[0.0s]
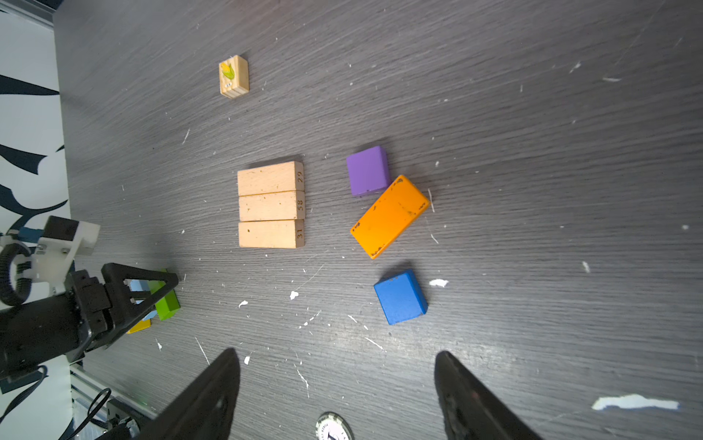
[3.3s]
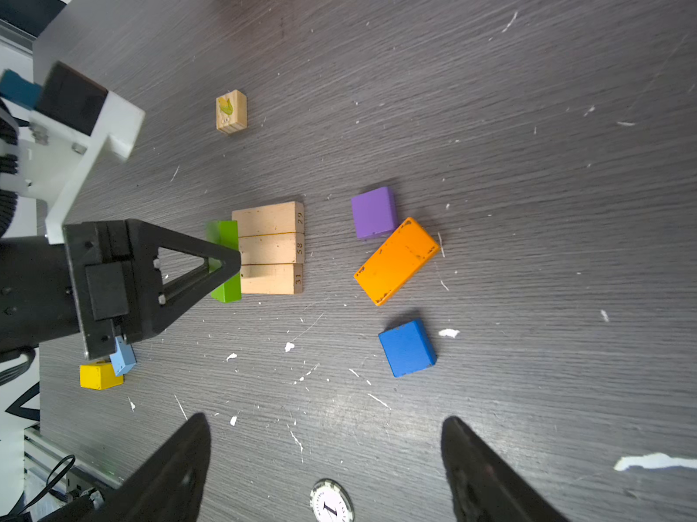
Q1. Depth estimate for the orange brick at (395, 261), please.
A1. 209 millimeters.

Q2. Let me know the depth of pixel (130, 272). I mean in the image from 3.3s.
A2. 155 millimeters.

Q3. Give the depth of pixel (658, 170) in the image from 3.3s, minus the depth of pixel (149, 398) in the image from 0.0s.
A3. -226 millimeters.

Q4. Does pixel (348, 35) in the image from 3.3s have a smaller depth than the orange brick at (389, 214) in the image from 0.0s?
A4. No.

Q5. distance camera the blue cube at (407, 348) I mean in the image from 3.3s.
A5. 203 millimeters.

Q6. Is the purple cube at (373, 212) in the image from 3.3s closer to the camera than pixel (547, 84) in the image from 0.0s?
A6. No.

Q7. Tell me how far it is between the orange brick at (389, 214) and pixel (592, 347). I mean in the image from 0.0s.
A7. 138 millimeters.

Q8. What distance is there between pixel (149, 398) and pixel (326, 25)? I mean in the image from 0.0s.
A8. 544 millimeters.

